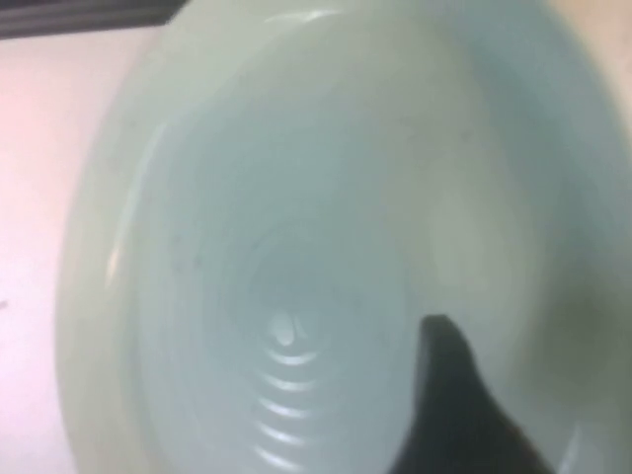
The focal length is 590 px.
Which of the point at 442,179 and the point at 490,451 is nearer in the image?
the point at 490,451

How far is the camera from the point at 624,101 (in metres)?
0.150

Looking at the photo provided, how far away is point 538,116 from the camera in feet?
0.524

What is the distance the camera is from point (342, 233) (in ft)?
0.609

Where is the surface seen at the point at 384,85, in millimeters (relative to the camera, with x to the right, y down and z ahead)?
(23, -48, 180)

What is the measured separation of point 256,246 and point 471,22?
9.5cm

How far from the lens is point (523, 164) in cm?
16.1

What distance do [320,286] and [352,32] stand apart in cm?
7.9

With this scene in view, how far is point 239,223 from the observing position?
0.205m

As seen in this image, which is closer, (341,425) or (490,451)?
(490,451)

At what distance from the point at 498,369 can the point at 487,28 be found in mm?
94

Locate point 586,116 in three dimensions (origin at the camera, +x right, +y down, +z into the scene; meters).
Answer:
(0.071, -0.033, 0.154)

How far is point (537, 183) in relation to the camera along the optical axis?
0.523ft

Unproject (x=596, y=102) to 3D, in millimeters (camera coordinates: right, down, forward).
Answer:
(73, -36, 153)

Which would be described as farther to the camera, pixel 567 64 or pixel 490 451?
pixel 567 64

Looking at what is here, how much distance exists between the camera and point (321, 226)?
0.189m

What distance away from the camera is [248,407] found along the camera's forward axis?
0.201m

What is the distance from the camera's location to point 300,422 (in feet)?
0.631

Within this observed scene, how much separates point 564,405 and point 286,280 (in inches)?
3.47

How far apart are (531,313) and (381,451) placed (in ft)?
0.200

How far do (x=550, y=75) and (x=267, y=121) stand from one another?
8.8 cm
